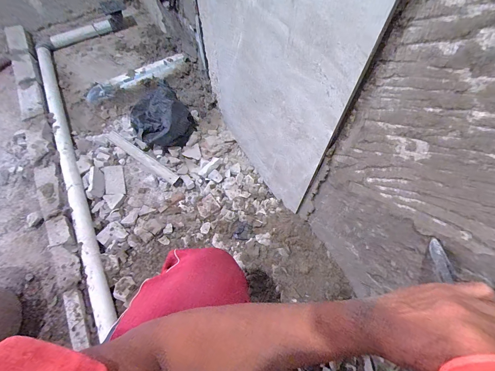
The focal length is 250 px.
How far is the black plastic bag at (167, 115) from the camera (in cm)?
91.4
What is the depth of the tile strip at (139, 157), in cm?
89.4
